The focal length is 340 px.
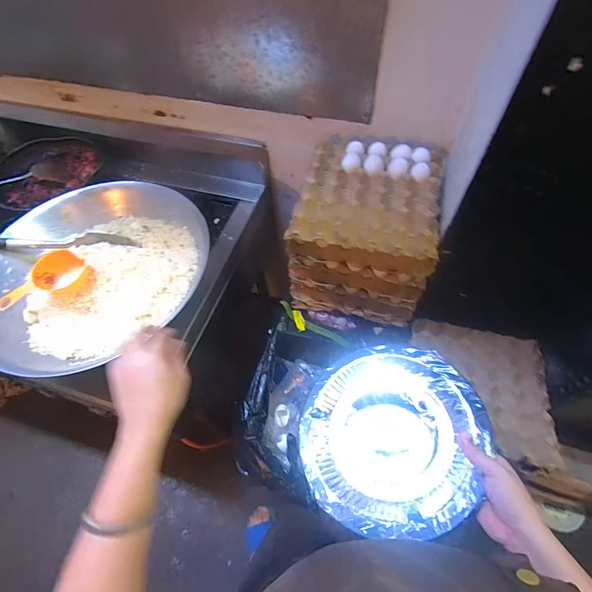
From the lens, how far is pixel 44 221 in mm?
770

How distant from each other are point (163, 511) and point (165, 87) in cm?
136.3

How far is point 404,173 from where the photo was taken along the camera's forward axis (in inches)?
28.13

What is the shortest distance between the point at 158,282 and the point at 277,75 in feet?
1.728

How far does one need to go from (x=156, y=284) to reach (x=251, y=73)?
1.702 feet

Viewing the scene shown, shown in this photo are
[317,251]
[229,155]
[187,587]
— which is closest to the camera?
[317,251]

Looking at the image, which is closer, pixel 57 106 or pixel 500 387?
pixel 500 387

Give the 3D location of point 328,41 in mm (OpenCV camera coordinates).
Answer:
(64, -503, 673)

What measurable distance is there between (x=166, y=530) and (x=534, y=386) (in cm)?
125.4

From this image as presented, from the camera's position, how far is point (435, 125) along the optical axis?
755mm

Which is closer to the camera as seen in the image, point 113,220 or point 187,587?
point 113,220

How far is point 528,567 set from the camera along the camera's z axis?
295 millimetres

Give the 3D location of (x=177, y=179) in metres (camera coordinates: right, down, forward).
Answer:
(-0.358, -0.352, 1.030)

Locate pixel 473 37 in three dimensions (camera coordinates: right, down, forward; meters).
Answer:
(0.323, -0.470, 0.618)

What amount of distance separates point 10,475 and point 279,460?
1.210m

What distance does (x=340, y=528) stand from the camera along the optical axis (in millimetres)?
424

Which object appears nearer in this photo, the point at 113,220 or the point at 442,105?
the point at 442,105

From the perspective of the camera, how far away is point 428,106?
74.8 centimetres

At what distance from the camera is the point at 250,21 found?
690 millimetres

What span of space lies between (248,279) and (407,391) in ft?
2.871

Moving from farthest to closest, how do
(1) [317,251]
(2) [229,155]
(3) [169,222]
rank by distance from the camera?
1. (2) [229,155]
2. (3) [169,222]
3. (1) [317,251]

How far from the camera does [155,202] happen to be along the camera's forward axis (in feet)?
2.590

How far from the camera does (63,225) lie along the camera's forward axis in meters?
0.798
